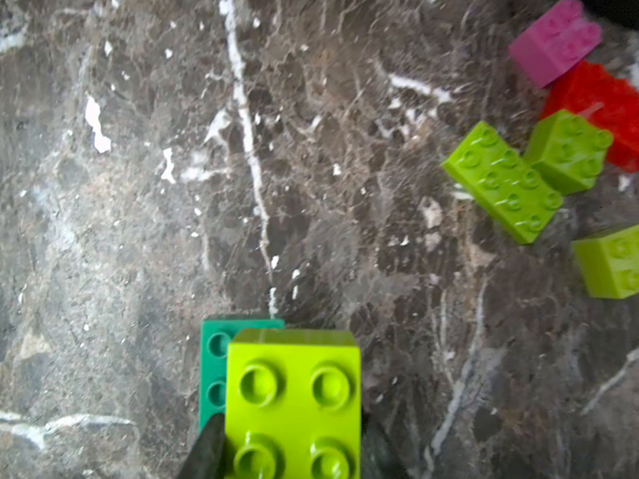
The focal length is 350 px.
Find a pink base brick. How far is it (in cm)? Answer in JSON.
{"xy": [560, 39], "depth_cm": 19.9}
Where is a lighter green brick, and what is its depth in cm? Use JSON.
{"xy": [567, 150], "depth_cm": 19.2}
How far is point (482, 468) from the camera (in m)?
0.19
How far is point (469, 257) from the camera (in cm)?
20.2
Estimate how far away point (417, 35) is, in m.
0.21
